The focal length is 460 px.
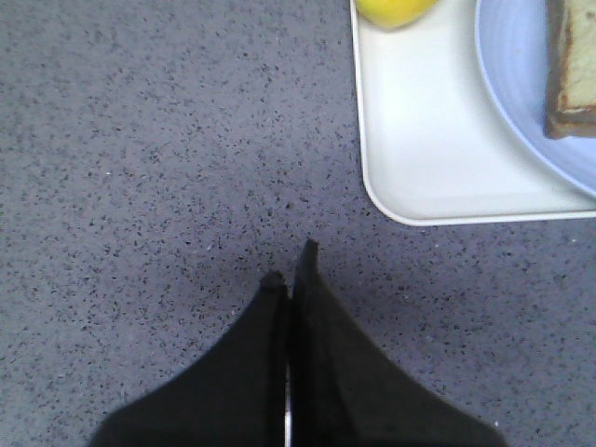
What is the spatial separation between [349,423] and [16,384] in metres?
0.293

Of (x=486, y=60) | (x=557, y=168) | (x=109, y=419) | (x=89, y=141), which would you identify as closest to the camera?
(x=109, y=419)

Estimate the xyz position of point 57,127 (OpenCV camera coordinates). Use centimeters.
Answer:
(-16.9, -5.3, 32.1)

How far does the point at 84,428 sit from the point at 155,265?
10.1 cm

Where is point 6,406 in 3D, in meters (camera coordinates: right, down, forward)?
(-0.176, 0.122, 0.275)

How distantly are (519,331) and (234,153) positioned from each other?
0.208 metres

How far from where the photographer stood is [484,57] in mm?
285

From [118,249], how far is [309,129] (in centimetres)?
14.8

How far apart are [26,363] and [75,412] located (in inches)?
1.72

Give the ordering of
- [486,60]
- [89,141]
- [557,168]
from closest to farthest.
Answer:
[557,168]
[486,60]
[89,141]

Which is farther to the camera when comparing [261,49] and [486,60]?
[261,49]

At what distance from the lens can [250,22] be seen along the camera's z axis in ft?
1.094

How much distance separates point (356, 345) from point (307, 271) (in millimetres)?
37

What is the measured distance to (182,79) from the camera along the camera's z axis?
1.069 ft

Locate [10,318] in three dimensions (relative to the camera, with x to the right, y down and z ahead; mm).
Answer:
(-181, 72, 289)

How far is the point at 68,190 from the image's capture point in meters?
0.309

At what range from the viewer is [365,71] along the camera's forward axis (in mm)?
316

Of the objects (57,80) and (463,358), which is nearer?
(463,358)

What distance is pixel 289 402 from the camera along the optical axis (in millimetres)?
118

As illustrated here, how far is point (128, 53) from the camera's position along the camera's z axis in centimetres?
33.3

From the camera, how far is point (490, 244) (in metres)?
0.283

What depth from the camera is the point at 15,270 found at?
29.7cm

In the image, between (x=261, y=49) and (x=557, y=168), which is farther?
(x=261, y=49)
